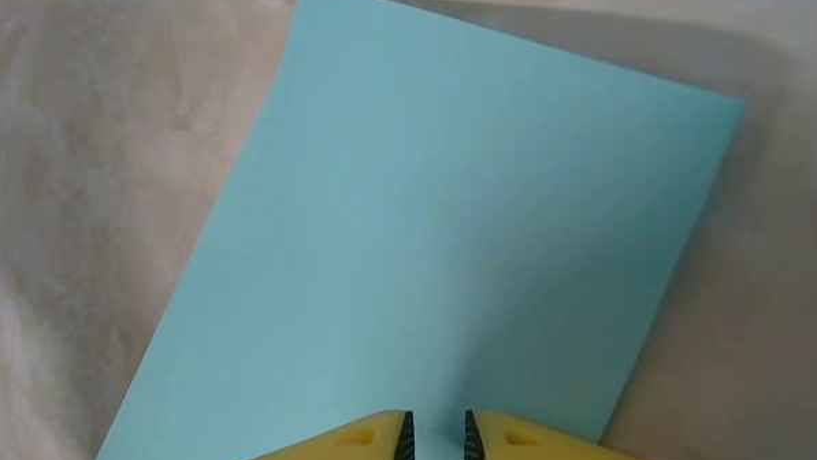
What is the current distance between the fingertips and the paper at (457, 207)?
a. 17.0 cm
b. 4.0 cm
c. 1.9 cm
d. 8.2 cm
b
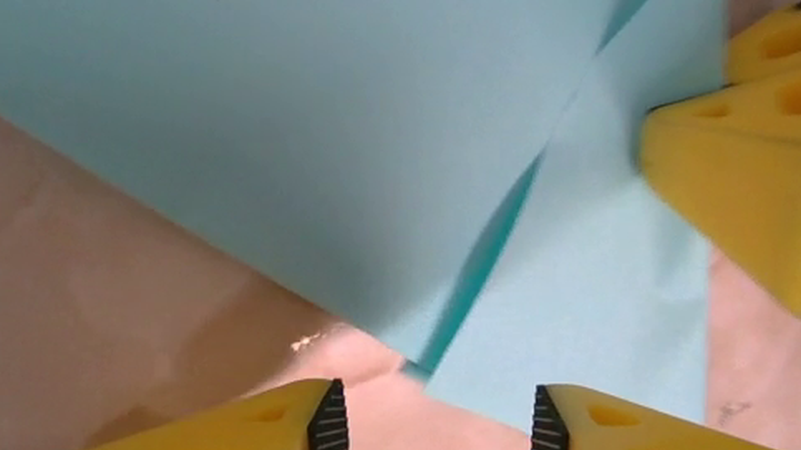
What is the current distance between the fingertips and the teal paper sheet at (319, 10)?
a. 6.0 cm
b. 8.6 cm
a
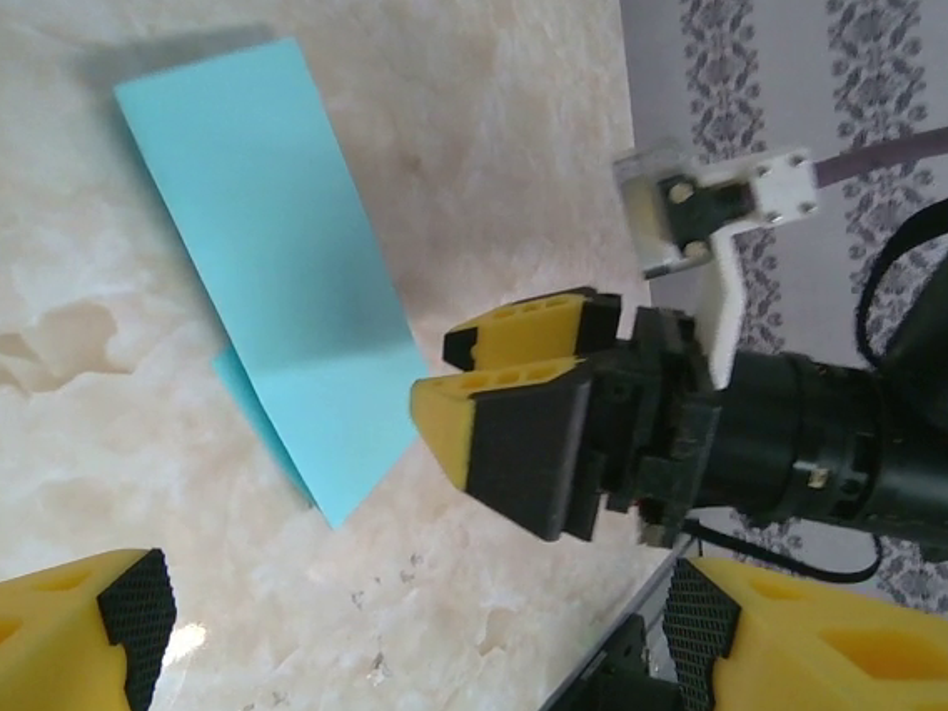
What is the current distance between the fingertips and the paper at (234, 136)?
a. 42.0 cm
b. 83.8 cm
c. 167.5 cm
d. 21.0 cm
d
